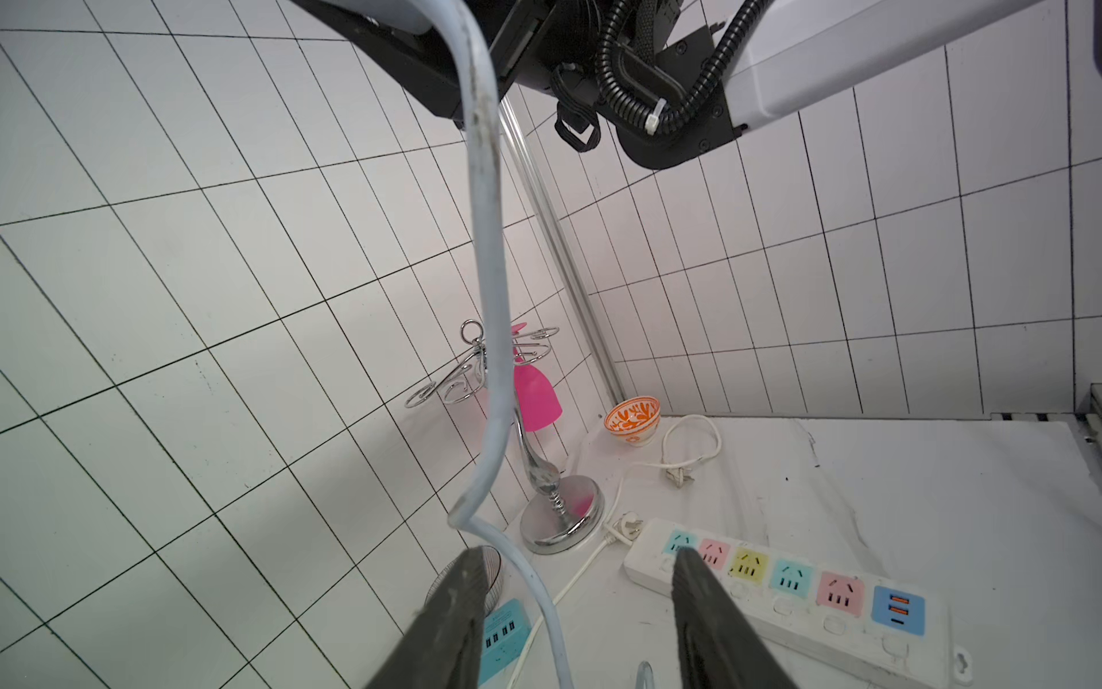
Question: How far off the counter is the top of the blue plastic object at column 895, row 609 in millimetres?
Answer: Its top is 30 mm up.

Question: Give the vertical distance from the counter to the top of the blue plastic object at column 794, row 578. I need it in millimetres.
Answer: It reaches 29 mm.

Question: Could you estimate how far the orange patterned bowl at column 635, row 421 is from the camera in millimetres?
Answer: Somewhere near 769 mm.

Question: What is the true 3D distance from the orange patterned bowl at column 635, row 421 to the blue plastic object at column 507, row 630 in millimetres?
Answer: Somewhere around 411 mm.

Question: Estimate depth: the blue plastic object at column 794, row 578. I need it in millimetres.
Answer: About 377 mm from the camera.

